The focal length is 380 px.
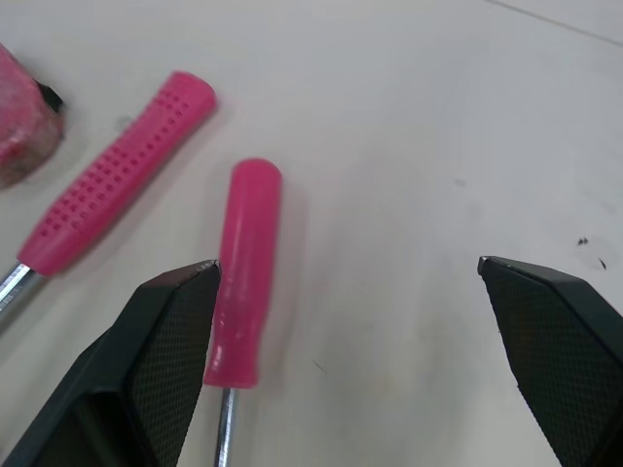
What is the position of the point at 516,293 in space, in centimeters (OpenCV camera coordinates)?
(4.5, 1.3, 8.5)

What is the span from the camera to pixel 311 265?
0.515 ft

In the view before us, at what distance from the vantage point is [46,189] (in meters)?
0.165

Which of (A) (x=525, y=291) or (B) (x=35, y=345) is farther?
(B) (x=35, y=345)

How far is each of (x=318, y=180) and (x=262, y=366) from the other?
0.080 meters

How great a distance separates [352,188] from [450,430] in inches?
3.93

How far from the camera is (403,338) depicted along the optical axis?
0.147 metres

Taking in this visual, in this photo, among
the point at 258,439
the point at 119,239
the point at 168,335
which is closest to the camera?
the point at 168,335

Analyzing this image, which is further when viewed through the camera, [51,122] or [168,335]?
[51,122]

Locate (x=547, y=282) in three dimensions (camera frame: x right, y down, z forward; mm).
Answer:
(46, 10, 75)

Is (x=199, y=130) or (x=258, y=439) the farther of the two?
(x=199, y=130)

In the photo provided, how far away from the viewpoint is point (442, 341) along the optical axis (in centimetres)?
14.5

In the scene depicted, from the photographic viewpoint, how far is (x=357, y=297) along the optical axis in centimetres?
15.2

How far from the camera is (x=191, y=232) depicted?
0.160 meters

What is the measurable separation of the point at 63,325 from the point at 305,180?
0.111m

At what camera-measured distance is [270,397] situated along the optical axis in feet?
0.454

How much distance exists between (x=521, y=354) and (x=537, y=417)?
13 millimetres

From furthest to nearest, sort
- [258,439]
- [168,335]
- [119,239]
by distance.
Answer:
[119,239]
[258,439]
[168,335]

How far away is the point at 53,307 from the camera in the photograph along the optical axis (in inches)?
5.79

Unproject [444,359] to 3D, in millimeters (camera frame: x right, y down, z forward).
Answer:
(49, 47, 143)

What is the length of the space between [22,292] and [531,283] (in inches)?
6.61

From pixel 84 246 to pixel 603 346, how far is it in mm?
161

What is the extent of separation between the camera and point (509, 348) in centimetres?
8.8
